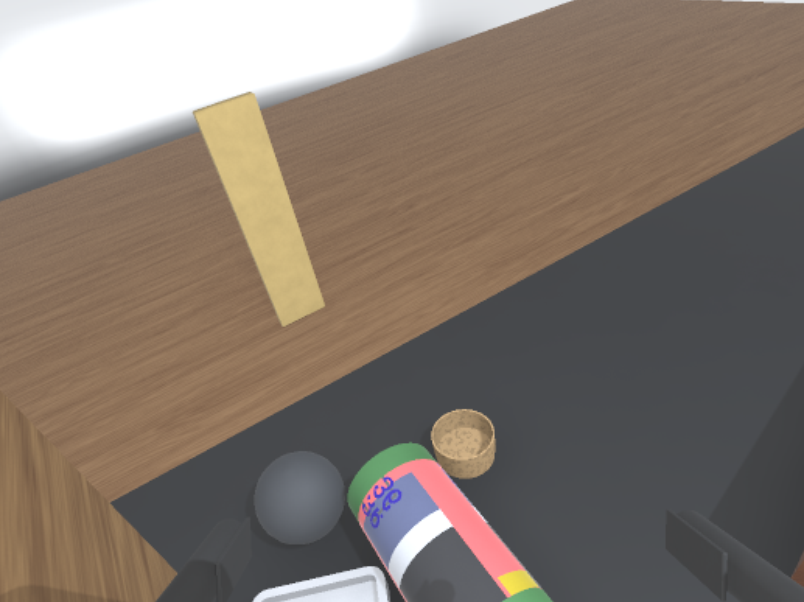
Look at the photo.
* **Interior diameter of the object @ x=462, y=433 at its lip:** 4.0 centimetres
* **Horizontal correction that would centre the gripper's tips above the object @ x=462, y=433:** 16.6 centimetres
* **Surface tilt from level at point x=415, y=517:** 11 degrees
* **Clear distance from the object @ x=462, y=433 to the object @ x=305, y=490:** 6.5 centimetres
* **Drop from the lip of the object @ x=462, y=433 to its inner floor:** 1.8 centimetres
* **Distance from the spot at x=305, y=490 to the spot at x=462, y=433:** 12.5 centimetres
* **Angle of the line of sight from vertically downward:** 54 degrees
